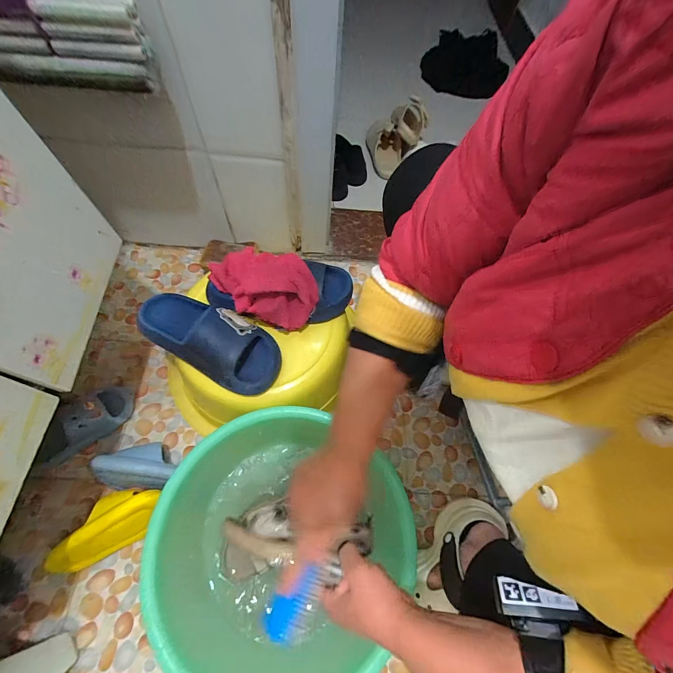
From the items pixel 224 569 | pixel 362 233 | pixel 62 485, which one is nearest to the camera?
pixel 224 569

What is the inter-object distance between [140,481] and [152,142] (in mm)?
618

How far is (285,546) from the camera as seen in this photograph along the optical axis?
37.5 centimetres

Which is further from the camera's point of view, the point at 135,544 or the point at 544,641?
the point at 135,544

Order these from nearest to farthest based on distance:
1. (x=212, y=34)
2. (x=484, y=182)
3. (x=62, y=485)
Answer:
(x=484, y=182) < (x=212, y=34) < (x=62, y=485)

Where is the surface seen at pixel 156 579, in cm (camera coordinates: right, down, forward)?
(-26.8, 36.4, 46.7)

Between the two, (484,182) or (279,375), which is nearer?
(484,182)

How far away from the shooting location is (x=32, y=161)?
1.218 feet

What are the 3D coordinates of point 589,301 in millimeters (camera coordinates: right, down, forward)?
(129, -18, 159)

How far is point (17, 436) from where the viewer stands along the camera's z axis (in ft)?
1.216

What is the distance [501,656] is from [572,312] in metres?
0.299

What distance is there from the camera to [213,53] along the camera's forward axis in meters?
0.470

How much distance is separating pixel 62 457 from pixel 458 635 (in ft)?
2.329

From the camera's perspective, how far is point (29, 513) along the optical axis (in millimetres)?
581

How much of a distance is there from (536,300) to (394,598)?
1.070 feet

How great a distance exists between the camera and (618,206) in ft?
0.462

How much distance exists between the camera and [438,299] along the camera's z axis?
0.306 metres

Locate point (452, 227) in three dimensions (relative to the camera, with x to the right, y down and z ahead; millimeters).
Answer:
(88, -83, 238)

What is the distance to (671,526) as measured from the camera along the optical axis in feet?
0.476

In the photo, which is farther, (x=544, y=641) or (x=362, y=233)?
(x=362, y=233)

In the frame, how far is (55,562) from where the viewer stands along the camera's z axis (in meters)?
0.510

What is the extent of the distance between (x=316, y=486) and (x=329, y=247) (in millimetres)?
661

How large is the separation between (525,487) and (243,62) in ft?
2.105
